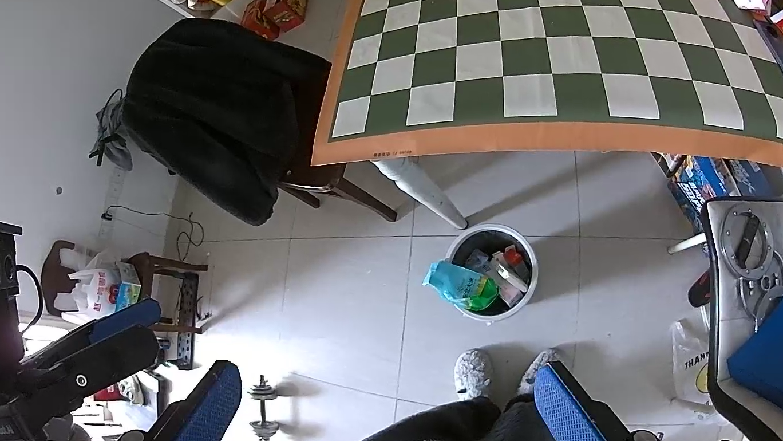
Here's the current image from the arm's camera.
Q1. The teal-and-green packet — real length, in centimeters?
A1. Approx. 18.0 cm

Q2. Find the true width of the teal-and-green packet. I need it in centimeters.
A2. Approx. 10.1 cm

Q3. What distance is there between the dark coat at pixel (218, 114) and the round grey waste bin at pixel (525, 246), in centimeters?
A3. Approx. 92.1 cm

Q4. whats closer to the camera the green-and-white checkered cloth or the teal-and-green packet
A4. The green-and-white checkered cloth

